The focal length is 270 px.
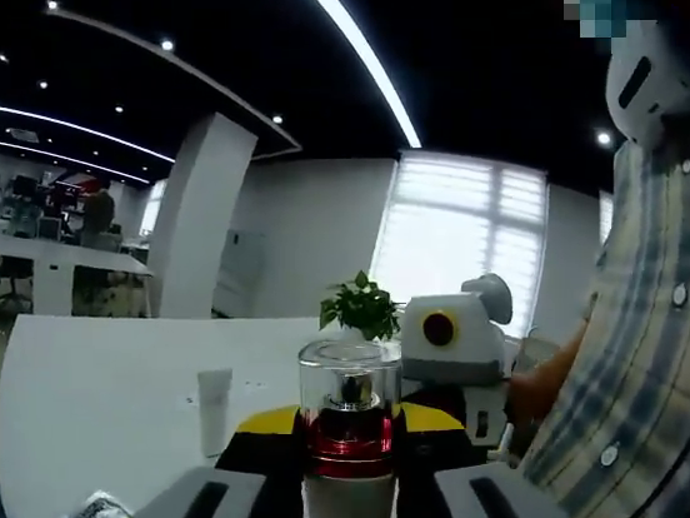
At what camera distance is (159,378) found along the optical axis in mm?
477

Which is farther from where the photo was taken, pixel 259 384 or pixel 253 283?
pixel 253 283

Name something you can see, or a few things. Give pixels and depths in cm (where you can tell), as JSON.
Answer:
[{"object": "potted plant", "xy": [363, 307], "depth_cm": 111.8}, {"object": "white table", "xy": [106, 382]}, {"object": "white tube", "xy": [215, 407], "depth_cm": 29.7}]

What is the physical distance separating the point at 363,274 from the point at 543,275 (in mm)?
1998

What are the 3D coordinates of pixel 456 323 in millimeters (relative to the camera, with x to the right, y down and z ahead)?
(73, 40, 157)

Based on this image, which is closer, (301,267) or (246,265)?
(301,267)

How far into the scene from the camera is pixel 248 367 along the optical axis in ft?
2.404

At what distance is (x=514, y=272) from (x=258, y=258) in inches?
118.88

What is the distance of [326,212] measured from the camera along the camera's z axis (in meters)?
3.133

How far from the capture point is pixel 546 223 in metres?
2.110

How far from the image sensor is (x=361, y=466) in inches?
2.89

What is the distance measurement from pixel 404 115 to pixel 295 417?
2.373 meters

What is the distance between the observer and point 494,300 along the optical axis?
170 millimetres

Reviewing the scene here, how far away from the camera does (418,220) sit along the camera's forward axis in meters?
2.702

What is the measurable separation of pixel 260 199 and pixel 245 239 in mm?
629

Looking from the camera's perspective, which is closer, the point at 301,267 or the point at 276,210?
the point at 301,267

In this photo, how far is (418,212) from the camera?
2716 millimetres

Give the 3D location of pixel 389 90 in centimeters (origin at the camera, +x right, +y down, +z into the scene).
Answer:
(33.7, -130.5, 172.1)
